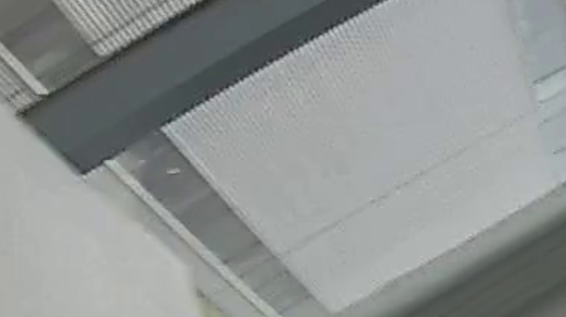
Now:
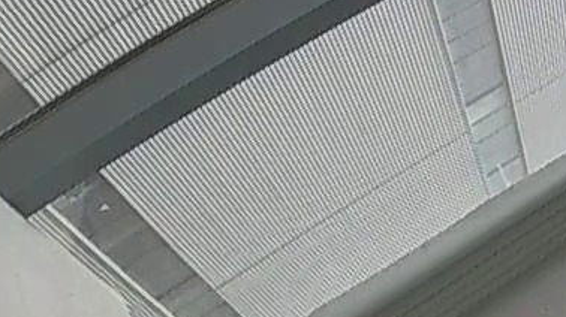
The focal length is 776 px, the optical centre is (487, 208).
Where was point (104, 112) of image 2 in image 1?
[165, 68]
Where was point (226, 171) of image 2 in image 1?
[297, 137]
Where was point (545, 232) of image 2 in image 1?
out of view
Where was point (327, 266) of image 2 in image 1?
[398, 243]
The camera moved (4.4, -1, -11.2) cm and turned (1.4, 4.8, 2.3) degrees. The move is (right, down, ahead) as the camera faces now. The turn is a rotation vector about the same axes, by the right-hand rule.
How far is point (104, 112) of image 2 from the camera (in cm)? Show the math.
Match in image 1: (165, 68)
Lens distortion: too large to triangulate
Estimated depth ≈ 133.9 cm
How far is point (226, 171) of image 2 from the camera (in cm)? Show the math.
Match in image 1: (297, 137)
Lens distortion: too large to triangulate
Estimated depth ≈ 160.2 cm
